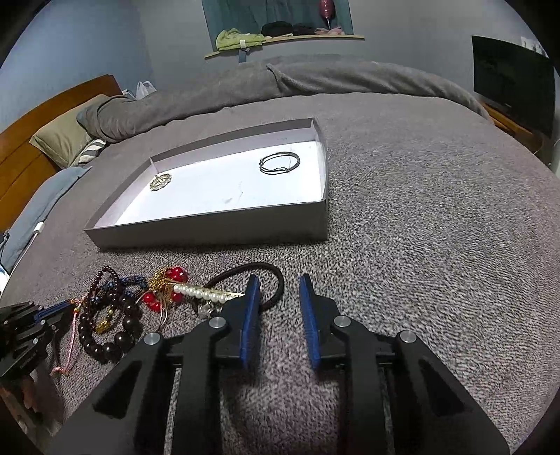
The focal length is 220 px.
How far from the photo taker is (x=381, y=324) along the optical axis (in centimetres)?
9.7

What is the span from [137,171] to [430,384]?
1.354ft

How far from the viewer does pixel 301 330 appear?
10.7cm

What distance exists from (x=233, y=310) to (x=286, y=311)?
4.0cm

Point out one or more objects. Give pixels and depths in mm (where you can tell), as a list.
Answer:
- black hair tie (245,268)
- pearl bar (201,292): 129 mm

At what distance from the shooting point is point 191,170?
0.305m

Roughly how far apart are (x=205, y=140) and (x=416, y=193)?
295mm

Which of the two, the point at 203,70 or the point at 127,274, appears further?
the point at 203,70

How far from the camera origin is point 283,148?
0.284 meters

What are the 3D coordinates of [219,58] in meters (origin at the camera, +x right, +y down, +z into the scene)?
(-0.589, -1.744, 1.630)

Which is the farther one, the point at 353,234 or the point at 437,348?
the point at 353,234

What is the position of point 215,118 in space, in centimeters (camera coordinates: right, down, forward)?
(-18.4, -33.0, 55.8)

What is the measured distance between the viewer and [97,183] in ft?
1.424

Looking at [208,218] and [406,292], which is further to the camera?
[208,218]

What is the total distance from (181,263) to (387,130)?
13.70 inches

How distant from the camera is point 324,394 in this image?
7.9 centimetres

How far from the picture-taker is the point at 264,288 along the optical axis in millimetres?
134

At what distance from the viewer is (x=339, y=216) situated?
0.169 meters
